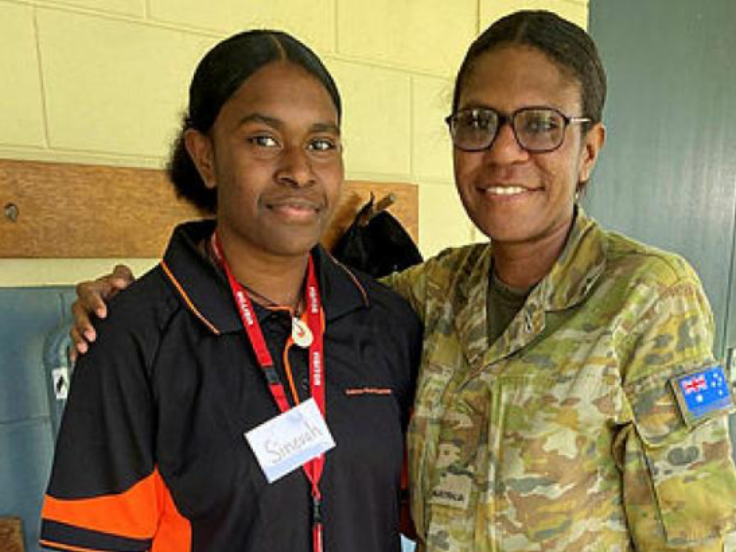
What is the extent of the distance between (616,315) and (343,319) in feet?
1.41

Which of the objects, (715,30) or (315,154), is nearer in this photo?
(315,154)

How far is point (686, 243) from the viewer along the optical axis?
2.24 meters

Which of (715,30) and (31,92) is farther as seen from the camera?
(715,30)

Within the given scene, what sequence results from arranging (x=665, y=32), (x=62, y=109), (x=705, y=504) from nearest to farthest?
1. (x=705, y=504)
2. (x=62, y=109)
3. (x=665, y=32)

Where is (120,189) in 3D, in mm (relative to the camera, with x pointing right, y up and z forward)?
(-513, 180, 1244)

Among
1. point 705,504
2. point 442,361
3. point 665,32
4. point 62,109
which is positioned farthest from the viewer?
point 665,32

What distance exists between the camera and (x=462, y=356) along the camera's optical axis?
97 centimetres

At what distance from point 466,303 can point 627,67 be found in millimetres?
1418

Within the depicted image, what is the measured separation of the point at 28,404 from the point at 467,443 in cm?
91

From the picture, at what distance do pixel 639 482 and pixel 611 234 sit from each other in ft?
1.26

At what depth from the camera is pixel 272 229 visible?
87 cm

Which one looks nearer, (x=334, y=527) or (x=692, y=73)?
(x=334, y=527)

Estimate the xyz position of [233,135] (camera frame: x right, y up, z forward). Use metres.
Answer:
(-0.19, 0.20, 0.86)

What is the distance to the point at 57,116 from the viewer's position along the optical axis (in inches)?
46.9

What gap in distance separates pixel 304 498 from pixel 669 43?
2.02m

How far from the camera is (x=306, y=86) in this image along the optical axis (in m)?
0.87

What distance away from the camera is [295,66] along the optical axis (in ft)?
2.86

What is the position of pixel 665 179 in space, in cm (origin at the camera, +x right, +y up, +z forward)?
(110, 35, 213)

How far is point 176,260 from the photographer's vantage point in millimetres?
920

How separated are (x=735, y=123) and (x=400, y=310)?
192 centimetres

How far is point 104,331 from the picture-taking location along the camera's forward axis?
84 centimetres

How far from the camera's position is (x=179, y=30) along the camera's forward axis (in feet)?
4.23
